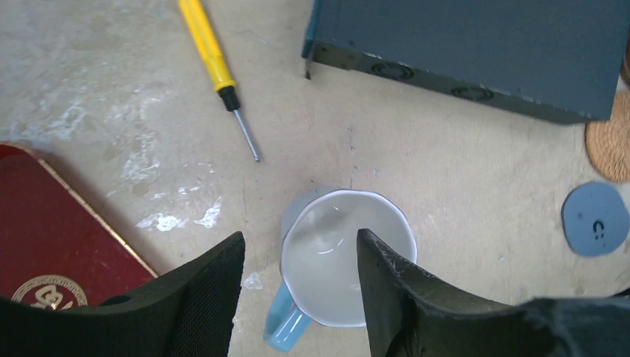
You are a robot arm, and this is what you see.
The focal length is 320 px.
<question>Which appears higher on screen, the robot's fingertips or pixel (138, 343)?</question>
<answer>The robot's fingertips are higher in the picture.</answer>
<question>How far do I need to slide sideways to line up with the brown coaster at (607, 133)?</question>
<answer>Measured left/right from the fingertips, the brown coaster sits 319 mm right.</answer>
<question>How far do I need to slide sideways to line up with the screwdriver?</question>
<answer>Measured left/right from the fingertips, the screwdriver sits 90 mm left.</answer>
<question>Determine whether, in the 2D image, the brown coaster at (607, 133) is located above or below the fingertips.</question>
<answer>The brown coaster at (607, 133) appears above the fingertips in the 2D image.</answer>
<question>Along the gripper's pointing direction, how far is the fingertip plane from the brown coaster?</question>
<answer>Projected onto the approach axis, the distance from the fingertips to the brown coaster comes to 187 mm.</answer>
